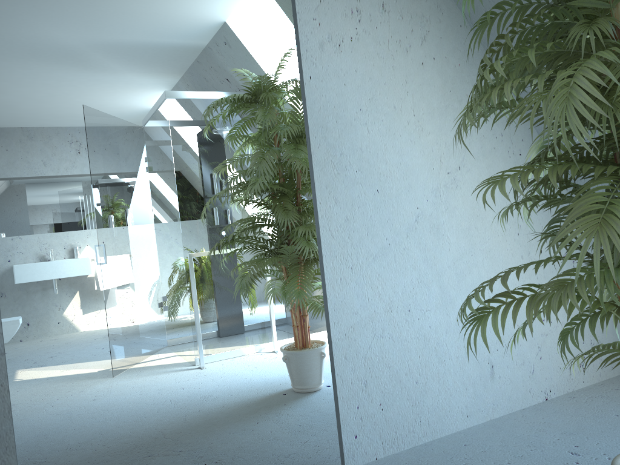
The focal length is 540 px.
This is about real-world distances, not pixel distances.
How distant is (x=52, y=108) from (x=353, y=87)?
1.12 m

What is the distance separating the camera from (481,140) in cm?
249

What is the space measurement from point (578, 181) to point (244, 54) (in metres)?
1.79

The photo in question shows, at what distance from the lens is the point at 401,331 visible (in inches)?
88.3

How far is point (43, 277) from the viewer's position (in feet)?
5.46

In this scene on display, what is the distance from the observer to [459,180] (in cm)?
242

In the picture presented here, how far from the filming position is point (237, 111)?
197cm

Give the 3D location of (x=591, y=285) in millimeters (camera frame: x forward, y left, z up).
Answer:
(1116, -585, -110)

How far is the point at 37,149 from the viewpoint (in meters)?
1.67

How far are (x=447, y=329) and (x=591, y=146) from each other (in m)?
1.17

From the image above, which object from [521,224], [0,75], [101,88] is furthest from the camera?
[521,224]

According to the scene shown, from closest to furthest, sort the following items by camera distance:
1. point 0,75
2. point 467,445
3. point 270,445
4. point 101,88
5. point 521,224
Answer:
point 0,75
point 101,88
point 270,445
point 467,445
point 521,224

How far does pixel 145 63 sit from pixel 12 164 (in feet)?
1.77

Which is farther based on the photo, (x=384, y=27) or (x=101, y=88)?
(x=384, y=27)

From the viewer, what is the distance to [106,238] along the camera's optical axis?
175 centimetres

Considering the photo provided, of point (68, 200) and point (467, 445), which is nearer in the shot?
point (68, 200)

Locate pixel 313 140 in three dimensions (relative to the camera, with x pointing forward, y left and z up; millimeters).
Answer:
(2093, -15, 357)

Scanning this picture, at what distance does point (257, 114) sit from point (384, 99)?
57 centimetres

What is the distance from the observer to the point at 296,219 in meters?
2.06

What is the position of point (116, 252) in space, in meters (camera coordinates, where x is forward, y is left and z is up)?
(1.76, 0.64, -0.06)

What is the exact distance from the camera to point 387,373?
2204 mm

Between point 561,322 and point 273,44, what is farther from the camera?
point 561,322

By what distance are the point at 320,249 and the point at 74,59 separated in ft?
3.54
